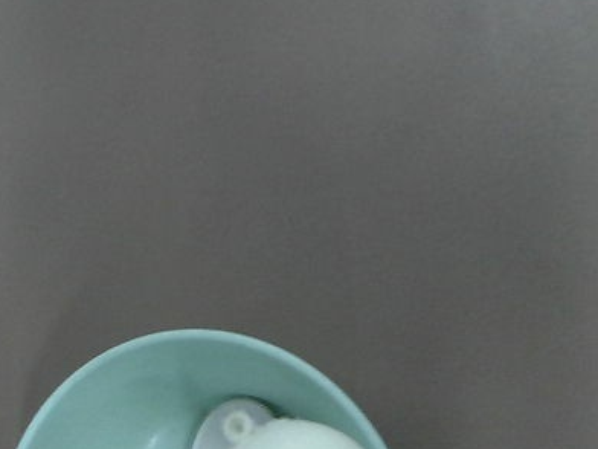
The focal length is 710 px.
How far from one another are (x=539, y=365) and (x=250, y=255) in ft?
0.374

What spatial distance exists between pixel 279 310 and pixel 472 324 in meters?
0.072

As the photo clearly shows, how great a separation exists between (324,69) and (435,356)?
12.2 centimetres

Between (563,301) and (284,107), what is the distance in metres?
0.129

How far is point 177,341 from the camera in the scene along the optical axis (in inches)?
9.00

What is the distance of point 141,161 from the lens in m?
0.295

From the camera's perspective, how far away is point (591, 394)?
26.3 cm

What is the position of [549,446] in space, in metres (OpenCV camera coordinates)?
(0.088, 0.078, 0.262)

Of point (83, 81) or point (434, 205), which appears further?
point (83, 81)

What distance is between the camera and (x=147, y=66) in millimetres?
301

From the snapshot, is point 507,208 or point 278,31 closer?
point 507,208

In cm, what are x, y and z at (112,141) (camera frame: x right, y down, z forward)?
(-8.1, -3.6, 29.8)

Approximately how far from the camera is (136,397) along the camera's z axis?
0.252 meters

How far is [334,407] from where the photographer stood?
22.0cm

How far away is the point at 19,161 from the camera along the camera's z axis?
0.302 meters

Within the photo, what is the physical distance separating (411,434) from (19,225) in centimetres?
18.2

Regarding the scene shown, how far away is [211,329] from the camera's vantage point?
0.282m

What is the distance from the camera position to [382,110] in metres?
0.286

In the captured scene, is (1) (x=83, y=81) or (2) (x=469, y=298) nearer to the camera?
(2) (x=469, y=298)

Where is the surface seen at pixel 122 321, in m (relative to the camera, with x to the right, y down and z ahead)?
(-0.072, 0.040, 0.287)

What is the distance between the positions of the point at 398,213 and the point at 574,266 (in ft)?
0.215
